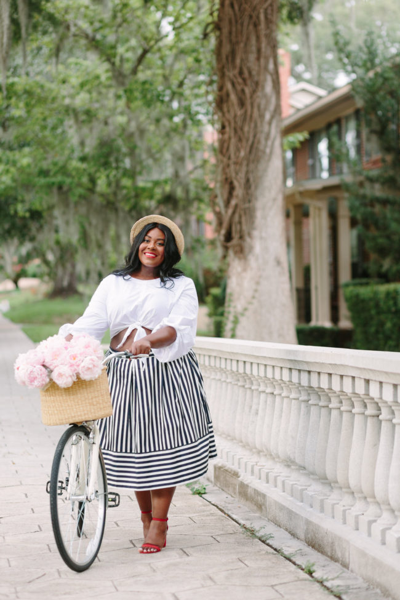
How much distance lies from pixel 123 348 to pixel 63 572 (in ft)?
3.79

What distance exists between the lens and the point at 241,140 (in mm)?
9797

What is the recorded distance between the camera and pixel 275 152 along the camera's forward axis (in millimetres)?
9922

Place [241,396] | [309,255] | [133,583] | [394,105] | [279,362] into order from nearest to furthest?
[133,583]
[279,362]
[241,396]
[394,105]
[309,255]

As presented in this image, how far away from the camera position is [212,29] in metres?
10.4

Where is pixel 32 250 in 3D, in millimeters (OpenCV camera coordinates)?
(-6789, -2018, 30812)

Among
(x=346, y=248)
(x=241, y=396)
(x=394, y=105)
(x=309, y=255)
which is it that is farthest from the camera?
(x=309, y=255)

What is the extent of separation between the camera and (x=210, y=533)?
4461 mm

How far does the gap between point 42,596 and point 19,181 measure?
661 inches

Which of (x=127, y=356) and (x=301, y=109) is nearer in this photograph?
(x=127, y=356)

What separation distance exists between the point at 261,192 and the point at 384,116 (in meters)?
6.43

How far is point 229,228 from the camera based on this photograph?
10.1 metres

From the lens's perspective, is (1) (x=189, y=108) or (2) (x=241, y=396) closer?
(2) (x=241, y=396)

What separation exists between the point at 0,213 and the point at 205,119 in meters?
10.4

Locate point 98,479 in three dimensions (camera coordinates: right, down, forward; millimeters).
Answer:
(-517, 910, 3867)

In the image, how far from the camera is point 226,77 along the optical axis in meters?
9.77

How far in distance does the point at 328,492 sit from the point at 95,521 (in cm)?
124

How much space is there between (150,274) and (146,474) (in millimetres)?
1076

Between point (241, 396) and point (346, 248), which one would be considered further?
point (346, 248)

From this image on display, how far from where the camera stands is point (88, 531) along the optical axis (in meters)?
3.92

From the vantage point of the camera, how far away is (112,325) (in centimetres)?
408

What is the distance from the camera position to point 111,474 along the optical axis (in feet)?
13.1

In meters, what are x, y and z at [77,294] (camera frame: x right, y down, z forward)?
(-5.91, -0.27, 36.81)
